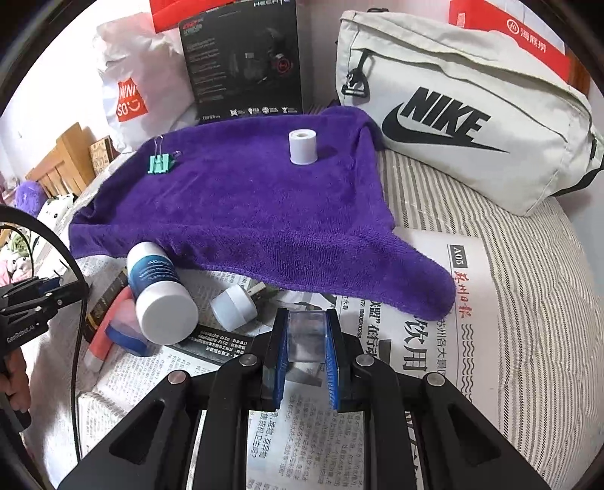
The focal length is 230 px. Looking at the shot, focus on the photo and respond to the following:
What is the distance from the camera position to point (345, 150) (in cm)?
24.0

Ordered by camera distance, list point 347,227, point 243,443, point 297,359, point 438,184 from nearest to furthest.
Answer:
point 243,443 < point 297,359 < point 347,227 < point 438,184

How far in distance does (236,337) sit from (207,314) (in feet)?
0.109

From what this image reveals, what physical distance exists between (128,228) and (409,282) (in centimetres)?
20.9

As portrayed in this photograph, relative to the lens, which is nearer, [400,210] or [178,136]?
[400,210]

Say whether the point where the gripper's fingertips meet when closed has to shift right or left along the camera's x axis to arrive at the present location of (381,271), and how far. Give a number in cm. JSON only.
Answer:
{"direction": "right", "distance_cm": 4.0}

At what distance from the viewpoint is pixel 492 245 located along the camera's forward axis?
163 mm

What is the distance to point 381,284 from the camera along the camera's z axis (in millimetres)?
130

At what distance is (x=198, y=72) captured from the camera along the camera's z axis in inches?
11.07

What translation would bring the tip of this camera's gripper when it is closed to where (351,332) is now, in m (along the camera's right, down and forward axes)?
(0.025, 0.008, 0.001)

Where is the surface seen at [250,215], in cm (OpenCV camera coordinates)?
(-4.8, -3.5, 19.0)

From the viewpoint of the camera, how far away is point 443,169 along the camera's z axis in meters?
0.222

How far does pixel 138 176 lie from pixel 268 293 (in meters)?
0.284

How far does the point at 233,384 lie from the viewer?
0.062 m

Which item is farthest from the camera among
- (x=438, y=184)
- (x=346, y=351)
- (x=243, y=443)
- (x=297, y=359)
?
(x=438, y=184)

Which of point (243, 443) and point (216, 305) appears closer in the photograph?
point (243, 443)

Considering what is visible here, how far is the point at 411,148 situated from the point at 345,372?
9.92 inches

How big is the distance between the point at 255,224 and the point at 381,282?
0.108m

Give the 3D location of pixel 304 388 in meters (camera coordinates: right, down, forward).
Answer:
(-0.001, 0.072, 0.112)

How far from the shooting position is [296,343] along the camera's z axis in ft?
0.370

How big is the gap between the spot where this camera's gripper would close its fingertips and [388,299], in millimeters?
50

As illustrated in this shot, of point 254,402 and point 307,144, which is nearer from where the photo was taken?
point 254,402

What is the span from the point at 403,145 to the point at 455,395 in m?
0.259

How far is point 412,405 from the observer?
0.198ft

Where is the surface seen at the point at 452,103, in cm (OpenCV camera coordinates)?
(14.7, -15.4, 16.2)

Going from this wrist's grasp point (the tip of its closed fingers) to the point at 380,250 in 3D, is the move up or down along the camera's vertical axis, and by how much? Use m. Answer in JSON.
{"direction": "up", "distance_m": 0.040}

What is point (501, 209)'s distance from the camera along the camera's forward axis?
195 millimetres
